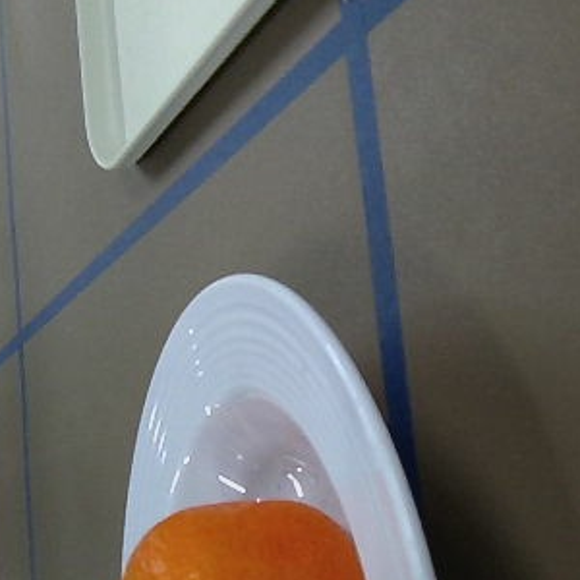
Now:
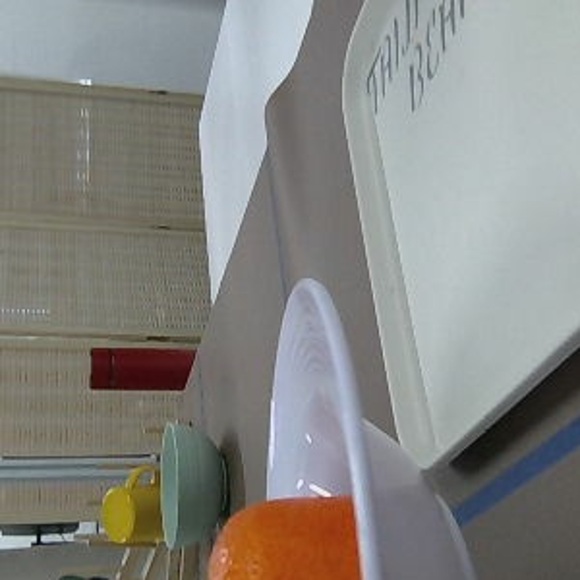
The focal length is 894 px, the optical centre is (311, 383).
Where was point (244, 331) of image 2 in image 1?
out of view
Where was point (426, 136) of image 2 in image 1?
out of view
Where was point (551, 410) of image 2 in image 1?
[234, 97]
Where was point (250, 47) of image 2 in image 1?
out of view
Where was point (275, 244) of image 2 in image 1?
out of view
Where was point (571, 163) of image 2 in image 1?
out of view
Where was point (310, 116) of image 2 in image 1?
out of view
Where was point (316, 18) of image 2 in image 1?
out of view
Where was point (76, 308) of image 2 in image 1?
out of view
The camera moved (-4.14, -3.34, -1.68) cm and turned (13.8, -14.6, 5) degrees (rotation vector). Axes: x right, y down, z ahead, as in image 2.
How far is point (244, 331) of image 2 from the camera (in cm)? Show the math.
In image 1: out of view, so can't triangulate
Depth by eye ≈ 87.3 cm
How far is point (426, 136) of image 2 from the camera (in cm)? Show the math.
In image 1: out of view, so can't triangulate
Depth by eye ≈ 44.7 cm
